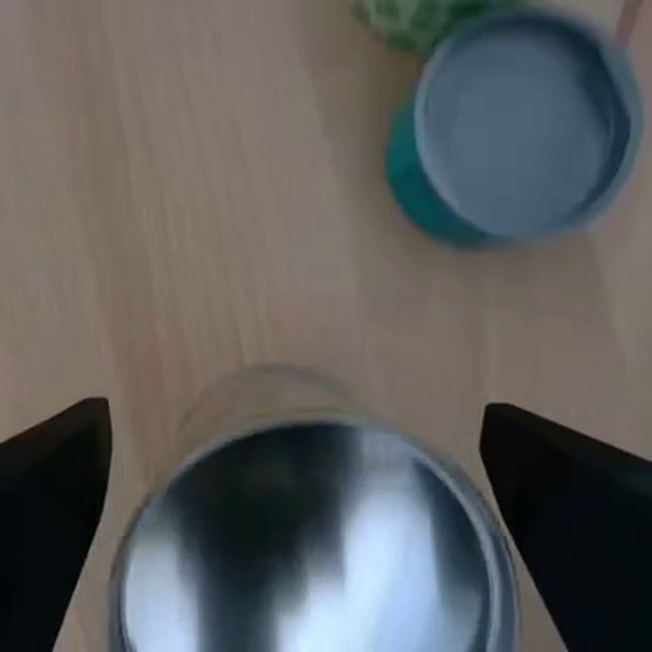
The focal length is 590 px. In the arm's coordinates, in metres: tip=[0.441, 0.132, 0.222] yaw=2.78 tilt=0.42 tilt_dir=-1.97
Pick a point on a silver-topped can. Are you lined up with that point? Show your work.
Silver-topped can: pixel (319, 542)
Spot straight below the gripper: (311, 434)
Gap right in the picture: about 0.000 m
Gap up in the picture: about -0.014 m
Picture right, in the arm's axes = (cos(yaw), sin(yaw)) = (cos(2.78), sin(2.78)) = (-0.935, 0.354)
Picture up, in the arm's axes = (-sin(yaw), cos(yaw)) = (-0.354, -0.935)
Move = gap right * picture right + gap up * picture up = 0.000 * (-0.935, 0.354) + (-0.014) * (-0.354, -0.935) = (0.005, 0.013) m
Target = tip + move = (0.441, 0.132) + (0.005, 0.013) = (0.446, 0.145) m
Length of the move = sqrt(0.005^2 + 0.013^2) = 0.014 m
Lined up (within 0.02 m)? 0.014 < 0.02, so yes
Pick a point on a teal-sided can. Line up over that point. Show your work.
Teal-sided can: pixel (517, 125)
Spot straight below the gripper: (311, 434)
Gap right in the picture: about 0.066 m
Gap up in the picture: about 0.083 m
Picture right, in the arm's axes = (cos(yaw), sin(yaw)) = (cos(2.78), sin(2.78)) = (-0.935, 0.354)
Picture up, in the arm's axes = (-sin(yaw), cos(yaw)) = (-0.354, -0.935)
Move = gap right * picture right + gap up * picture up = 0.066 * (-0.935, 0.354) + 0.083 * (-0.354, -0.935) = (-0.091, -0.054) m
Target = tip + move = (0.441, 0.132) + (-0.091, -0.054) = (0.350, 0.078) m
Length of the move = sqrt((-0.091)^2 + (-0.054)^2) = 0.106 m
Lined up already (within 0.02 m)? 0.106 >= 0.02, so no
